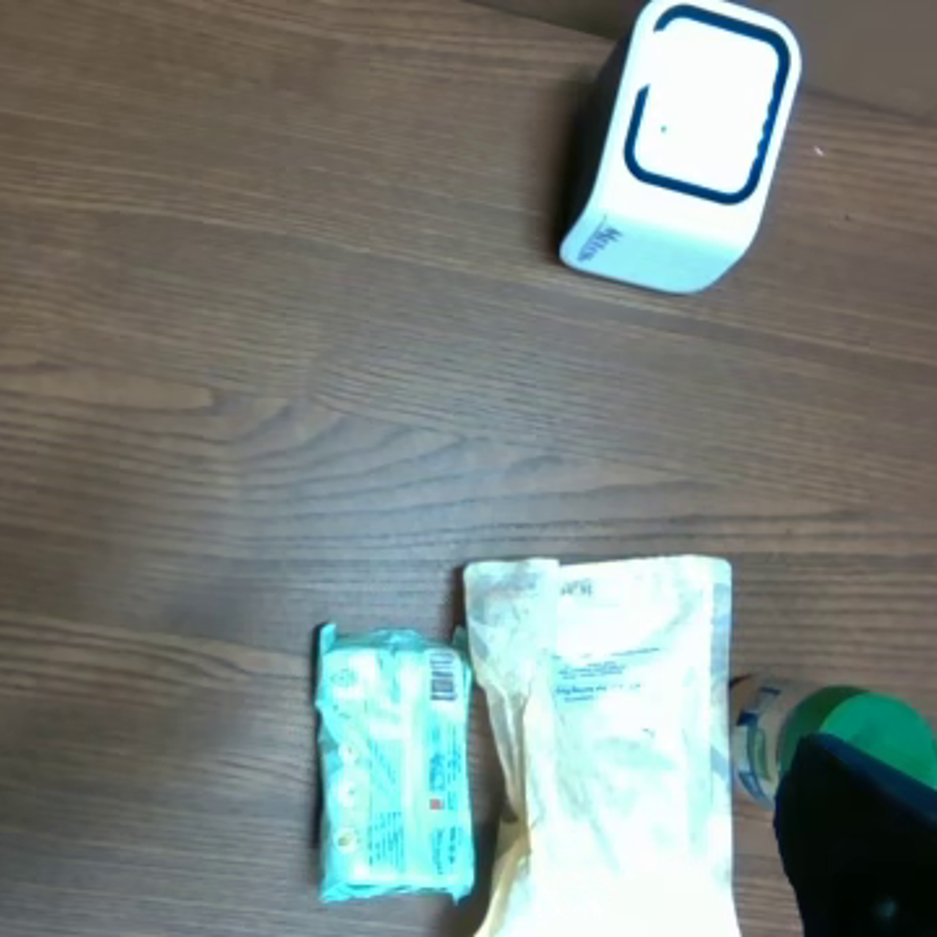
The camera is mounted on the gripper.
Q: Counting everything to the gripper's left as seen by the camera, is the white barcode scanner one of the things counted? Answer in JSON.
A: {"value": "no"}
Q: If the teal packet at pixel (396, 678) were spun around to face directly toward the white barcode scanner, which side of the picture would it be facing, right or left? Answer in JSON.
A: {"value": "right"}
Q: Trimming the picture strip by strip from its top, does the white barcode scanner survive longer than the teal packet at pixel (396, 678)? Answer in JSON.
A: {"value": "no"}
